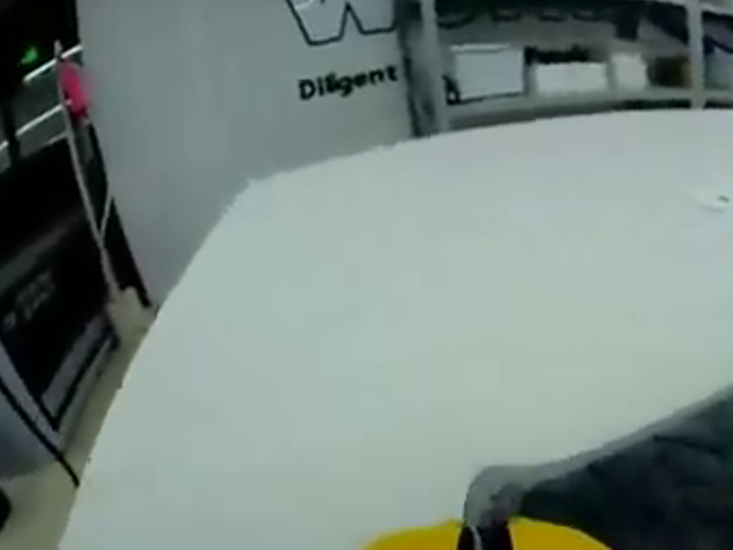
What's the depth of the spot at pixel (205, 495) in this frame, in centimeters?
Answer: 16.4
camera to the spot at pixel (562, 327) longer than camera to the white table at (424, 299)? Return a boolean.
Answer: False
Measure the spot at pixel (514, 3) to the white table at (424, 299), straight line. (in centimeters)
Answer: 278.0
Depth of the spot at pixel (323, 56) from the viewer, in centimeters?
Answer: 233.7
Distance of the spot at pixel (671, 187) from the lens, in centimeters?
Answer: 36.0
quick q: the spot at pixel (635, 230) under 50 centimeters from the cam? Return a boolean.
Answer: True
